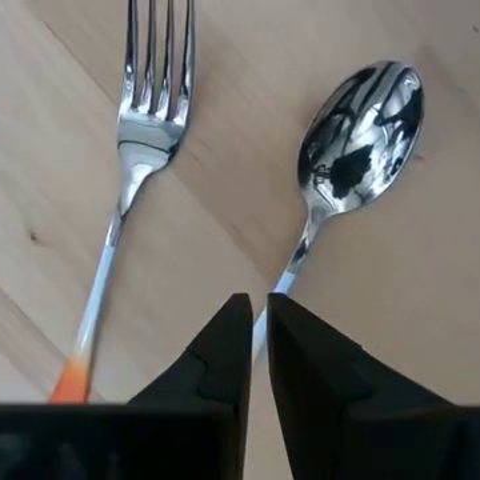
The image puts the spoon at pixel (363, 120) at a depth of 13 centimeters.
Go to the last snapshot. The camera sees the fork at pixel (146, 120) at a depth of 16 centimeters.
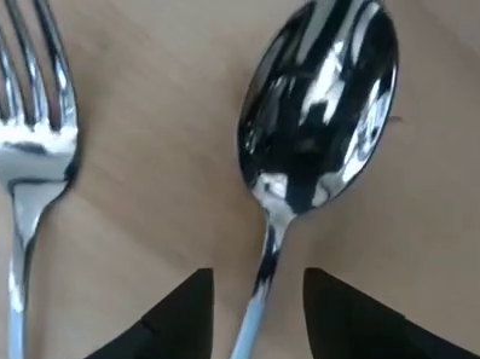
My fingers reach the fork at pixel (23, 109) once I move 6 centimeters to the left, 5 centimeters up and 1 centimeter forward.
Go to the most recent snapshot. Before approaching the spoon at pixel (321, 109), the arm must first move 1 centimeter to the right and 5 centimeters up.
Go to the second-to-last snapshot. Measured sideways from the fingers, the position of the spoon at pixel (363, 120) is 3 centimeters to the right.
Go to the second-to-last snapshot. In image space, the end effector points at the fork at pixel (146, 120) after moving up.
